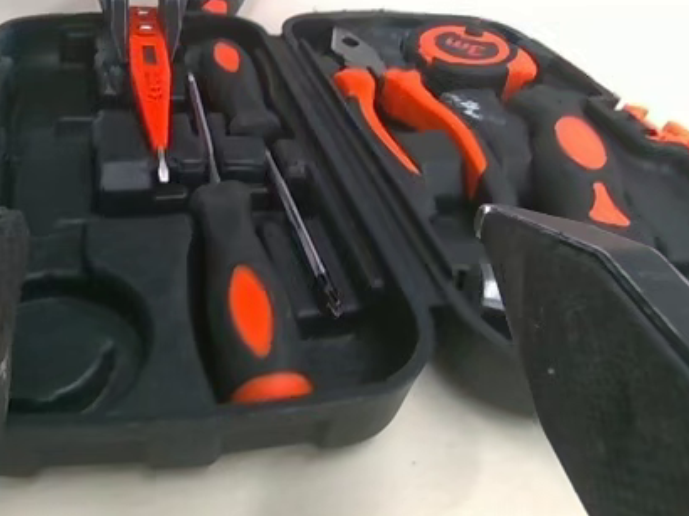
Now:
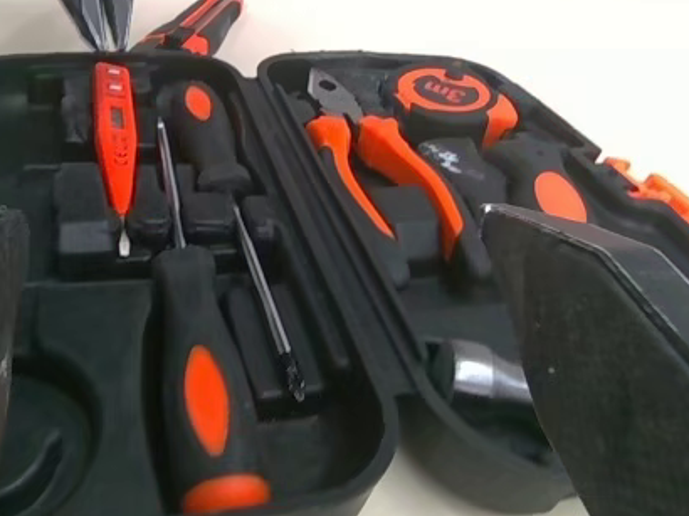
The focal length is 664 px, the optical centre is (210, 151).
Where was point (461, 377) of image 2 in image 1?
[489, 295]
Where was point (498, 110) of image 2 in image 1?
[517, 63]
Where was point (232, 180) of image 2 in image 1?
[263, 125]
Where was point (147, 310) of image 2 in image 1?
[188, 237]
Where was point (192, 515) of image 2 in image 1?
[242, 403]
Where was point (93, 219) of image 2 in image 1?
[133, 158]
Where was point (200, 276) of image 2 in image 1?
[238, 207]
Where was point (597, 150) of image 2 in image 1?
[615, 99]
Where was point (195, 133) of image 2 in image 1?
[225, 84]
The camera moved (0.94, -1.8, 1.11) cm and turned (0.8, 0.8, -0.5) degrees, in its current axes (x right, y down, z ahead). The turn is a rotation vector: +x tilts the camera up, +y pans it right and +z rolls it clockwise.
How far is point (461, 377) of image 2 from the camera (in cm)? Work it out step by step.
Match in image 1: (489, 295)
Lens distortion: small
Corrected for the turn = (489, 295) rotated by (-0.8, -0.8, 0.5) degrees = (478, 306)
Disparity in y = 306 - 377 = -71 px
Pixels from centre = 306 - 151 = 155 px
Depth = (focal length * move down - pixels from centre * move ahead) / disparity = (664 * (-1.8) - 155 * 1.11) / (-71) = (-1195.2 - 172.05) / (-71) = -1367.25 / (-71) = 19.3 cm
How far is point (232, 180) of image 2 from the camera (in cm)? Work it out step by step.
Match in image 1: (263, 125)
Lens distortion: small
Corrected for the turn = (263, 125) rotated by (-0.8, -0.8, 0.5) degrees = (254, 135)
Disparity in y = 135 - 180 = -45 px
Pixels from centre = 135 - 151 = -16 px
Depth = (focal length * move down - pixels from centre * move ahead) / disparity = (664 * (-1.8) - (-16) * 1.11) / (-45) = (-1195.2 - (-17.76)) / (-45) = -1177.44 / (-45) = 26.2 cm
